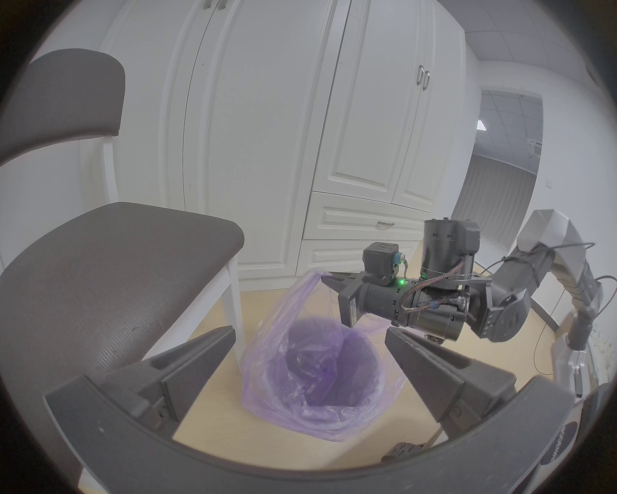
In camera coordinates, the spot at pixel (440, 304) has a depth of 15.1cm.
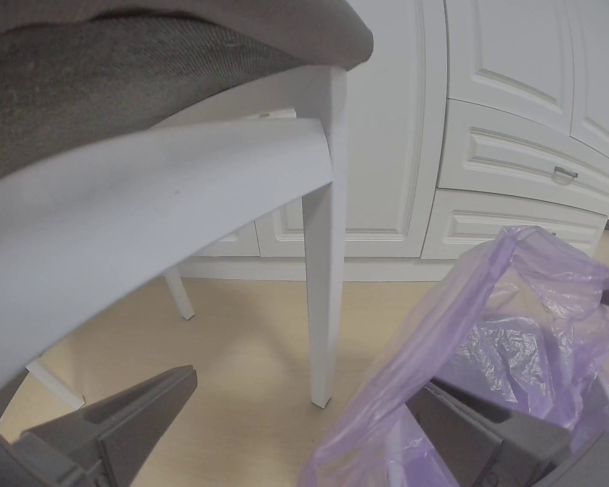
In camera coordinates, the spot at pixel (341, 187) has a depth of 14.9cm.
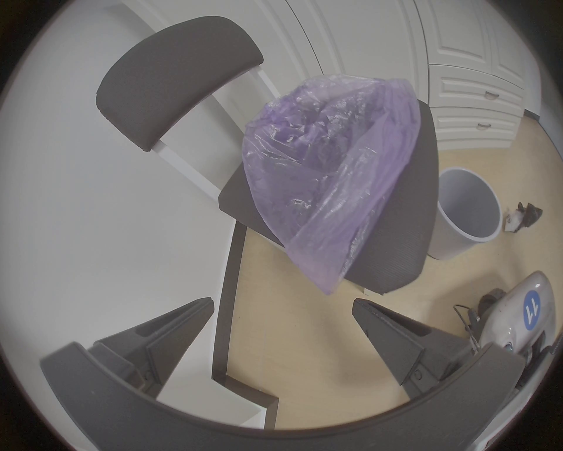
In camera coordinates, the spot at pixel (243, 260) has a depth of 78.0cm.
